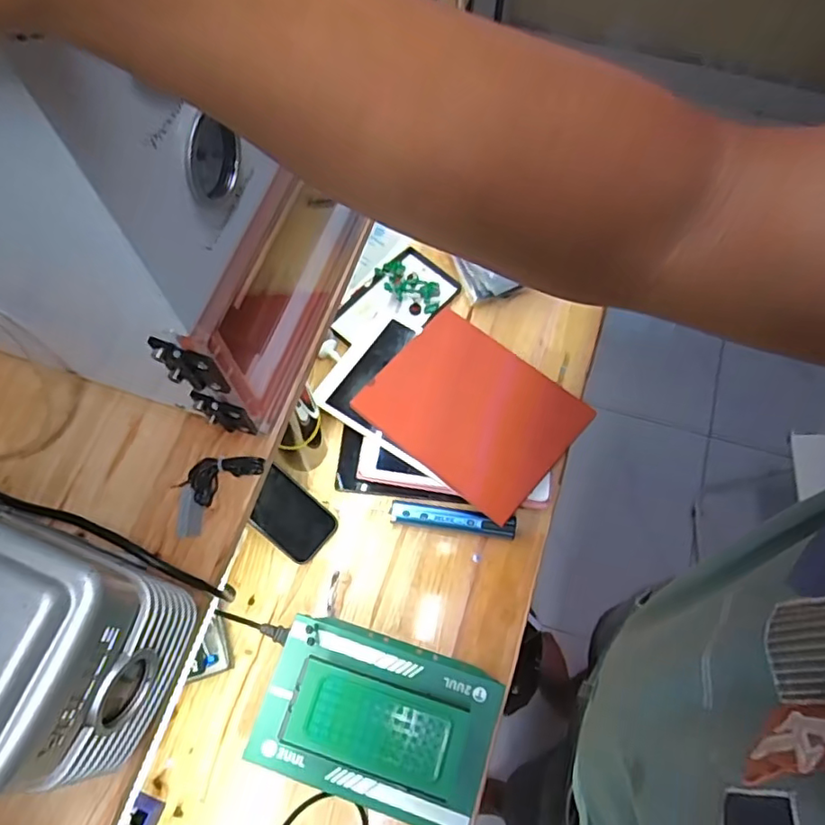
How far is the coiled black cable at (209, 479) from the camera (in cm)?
44.7
